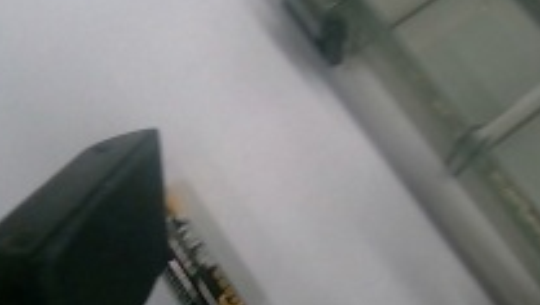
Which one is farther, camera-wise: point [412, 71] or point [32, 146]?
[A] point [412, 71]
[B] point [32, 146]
[B]
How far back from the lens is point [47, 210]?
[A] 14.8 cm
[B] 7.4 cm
[B]
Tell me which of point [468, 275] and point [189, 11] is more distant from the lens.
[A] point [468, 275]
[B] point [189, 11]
[B]
